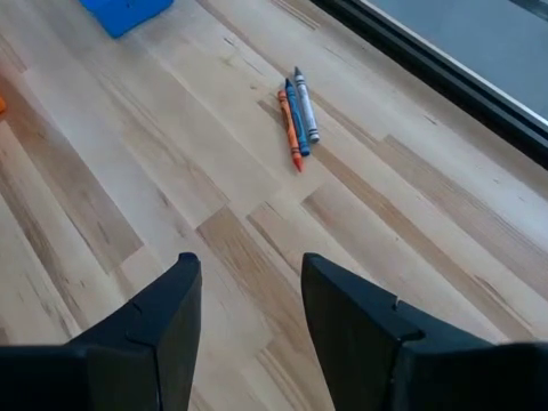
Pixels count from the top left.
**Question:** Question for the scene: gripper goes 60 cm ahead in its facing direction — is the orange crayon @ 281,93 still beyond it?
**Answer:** No.

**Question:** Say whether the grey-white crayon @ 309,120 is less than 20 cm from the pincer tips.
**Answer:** No.

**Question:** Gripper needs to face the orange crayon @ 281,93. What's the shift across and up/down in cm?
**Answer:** 5.0 to the right, 3.0 up

